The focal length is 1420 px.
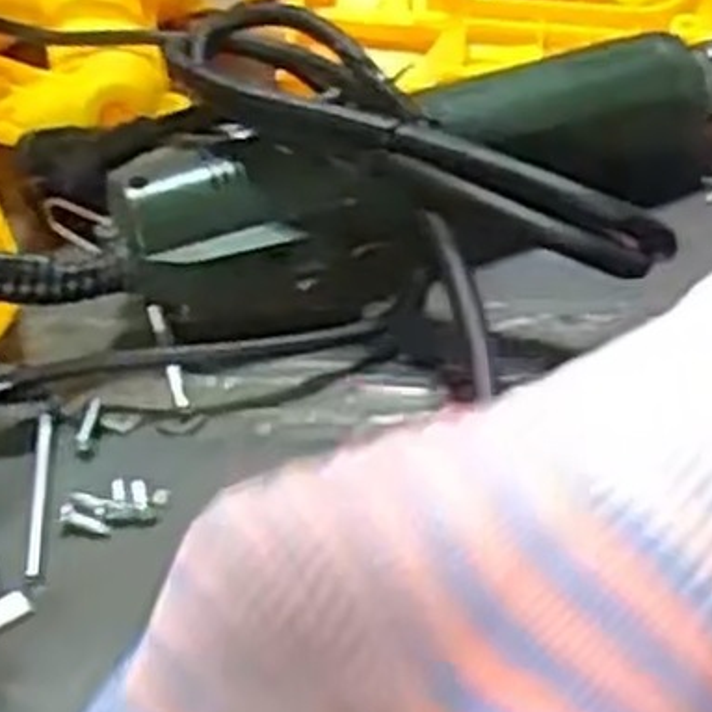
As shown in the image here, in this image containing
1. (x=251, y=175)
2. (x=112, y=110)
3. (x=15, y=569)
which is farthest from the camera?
(x=112, y=110)

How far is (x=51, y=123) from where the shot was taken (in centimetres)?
46.3

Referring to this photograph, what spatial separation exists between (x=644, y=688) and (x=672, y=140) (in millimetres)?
294

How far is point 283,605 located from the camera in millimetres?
165

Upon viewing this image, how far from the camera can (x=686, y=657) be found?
16.4cm

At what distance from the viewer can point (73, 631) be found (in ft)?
1.104

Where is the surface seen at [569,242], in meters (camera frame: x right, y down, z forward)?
(0.051, -0.027, 0.341)

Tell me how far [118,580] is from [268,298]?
0.341 feet

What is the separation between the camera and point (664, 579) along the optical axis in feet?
0.543

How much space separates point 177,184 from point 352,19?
0.447ft

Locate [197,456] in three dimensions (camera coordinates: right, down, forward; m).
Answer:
(-0.042, 0.026, 0.374)

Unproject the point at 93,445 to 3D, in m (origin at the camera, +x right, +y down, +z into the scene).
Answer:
(-0.071, 0.024, 0.381)

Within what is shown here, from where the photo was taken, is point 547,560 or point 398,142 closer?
point 547,560

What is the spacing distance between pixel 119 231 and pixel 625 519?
25.7 centimetres

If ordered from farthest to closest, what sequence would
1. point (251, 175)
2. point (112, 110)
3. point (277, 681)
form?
point (112, 110)
point (251, 175)
point (277, 681)

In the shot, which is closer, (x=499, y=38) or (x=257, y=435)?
(x=257, y=435)

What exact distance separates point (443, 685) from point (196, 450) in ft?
0.713

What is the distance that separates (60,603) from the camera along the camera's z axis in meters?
0.343

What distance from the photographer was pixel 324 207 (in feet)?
1.322

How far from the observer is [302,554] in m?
0.167

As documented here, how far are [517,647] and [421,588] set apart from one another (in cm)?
1.3

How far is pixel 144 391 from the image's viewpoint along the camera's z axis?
39.5cm

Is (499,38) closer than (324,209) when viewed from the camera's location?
No
